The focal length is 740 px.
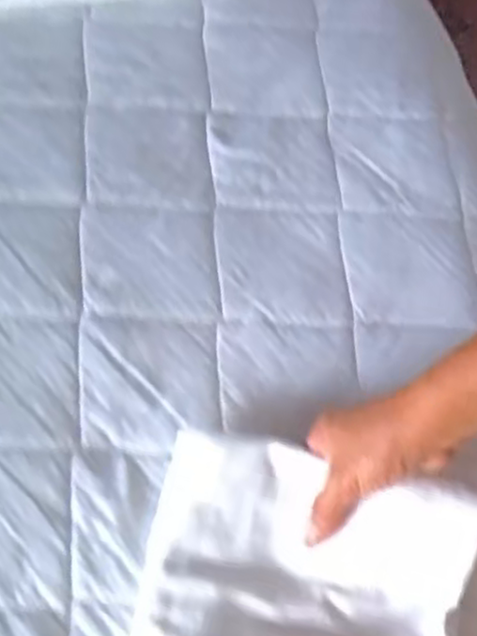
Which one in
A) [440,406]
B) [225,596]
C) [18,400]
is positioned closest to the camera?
[440,406]

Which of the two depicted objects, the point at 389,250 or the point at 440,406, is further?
the point at 389,250

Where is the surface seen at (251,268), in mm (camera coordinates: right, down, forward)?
(11, -41, 599)

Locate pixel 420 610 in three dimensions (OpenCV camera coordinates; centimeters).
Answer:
(11.7, 18.6, 48.7)

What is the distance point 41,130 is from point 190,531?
1.174ft

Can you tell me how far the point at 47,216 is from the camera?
0.610 m

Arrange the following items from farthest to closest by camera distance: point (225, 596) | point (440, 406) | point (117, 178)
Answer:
point (117, 178) > point (225, 596) > point (440, 406)

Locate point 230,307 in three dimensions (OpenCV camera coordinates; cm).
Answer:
(-0.6, -0.9, 58.8)

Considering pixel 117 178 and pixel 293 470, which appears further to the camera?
pixel 117 178

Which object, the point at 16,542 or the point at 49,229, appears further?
the point at 49,229

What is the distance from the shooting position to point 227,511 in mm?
503

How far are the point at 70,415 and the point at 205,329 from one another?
118 millimetres

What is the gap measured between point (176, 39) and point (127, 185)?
6.62 inches

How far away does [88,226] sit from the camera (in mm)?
611

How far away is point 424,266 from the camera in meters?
0.593

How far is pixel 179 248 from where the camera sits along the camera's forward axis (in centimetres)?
60.0

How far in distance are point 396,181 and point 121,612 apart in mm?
392

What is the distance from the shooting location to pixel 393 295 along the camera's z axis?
58.6 centimetres

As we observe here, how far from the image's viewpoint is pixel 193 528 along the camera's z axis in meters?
0.504

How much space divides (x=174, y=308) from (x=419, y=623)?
0.281 m

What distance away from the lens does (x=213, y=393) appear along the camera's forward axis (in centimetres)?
56.3

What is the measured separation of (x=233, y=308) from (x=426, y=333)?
0.502ft

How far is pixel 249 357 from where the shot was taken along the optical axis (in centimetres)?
57.3
